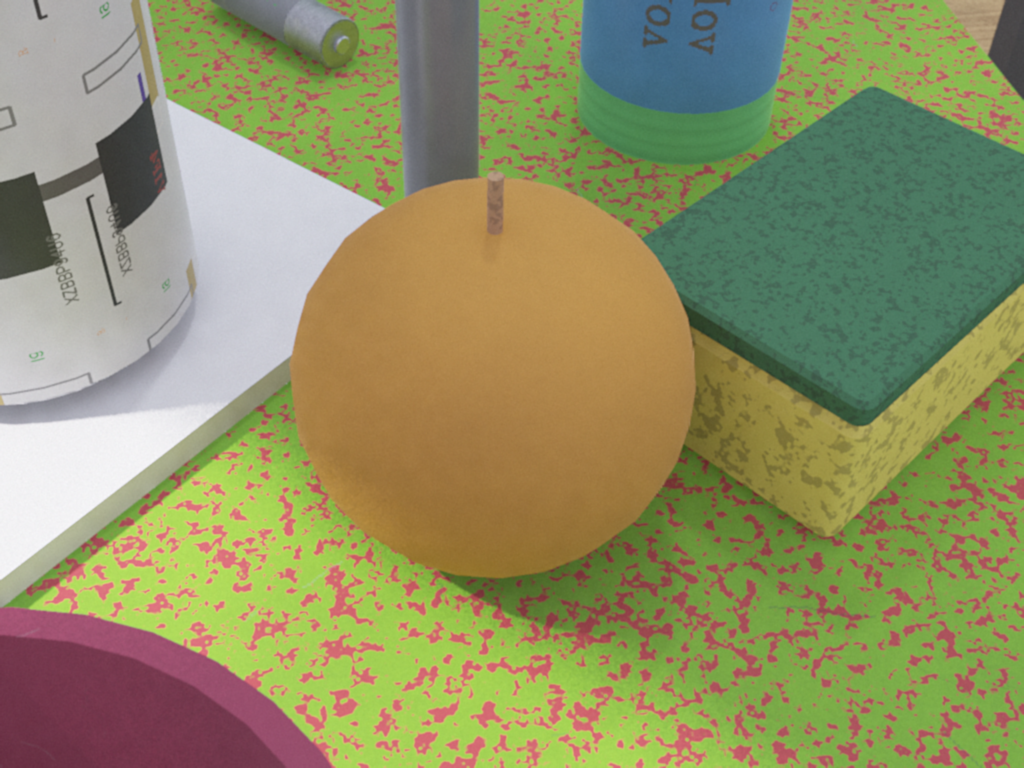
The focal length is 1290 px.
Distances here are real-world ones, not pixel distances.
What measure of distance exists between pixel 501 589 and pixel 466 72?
0.332ft

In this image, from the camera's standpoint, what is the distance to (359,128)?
0.332 metres

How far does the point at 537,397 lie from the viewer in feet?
0.623

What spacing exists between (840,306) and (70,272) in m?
0.137

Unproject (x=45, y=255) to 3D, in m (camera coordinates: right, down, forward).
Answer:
(-0.081, -0.022, 0.224)

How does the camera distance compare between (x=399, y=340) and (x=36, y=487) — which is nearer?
(x=399, y=340)

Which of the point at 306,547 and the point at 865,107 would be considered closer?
the point at 306,547

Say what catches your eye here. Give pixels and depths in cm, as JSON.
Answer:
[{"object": "battery", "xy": [301, 27], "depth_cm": 34.6}]

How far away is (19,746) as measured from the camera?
4.89 inches

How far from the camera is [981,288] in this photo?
0.235 meters

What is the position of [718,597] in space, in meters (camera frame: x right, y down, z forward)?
(0.037, 0.038, 0.230)

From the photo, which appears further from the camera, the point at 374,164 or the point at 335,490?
the point at 374,164

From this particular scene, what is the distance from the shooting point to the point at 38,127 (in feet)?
0.686

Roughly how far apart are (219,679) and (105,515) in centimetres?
13.5

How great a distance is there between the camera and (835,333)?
0.740ft

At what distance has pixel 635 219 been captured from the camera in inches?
12.09

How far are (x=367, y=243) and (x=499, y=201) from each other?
24mm

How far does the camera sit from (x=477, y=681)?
8.53 inches
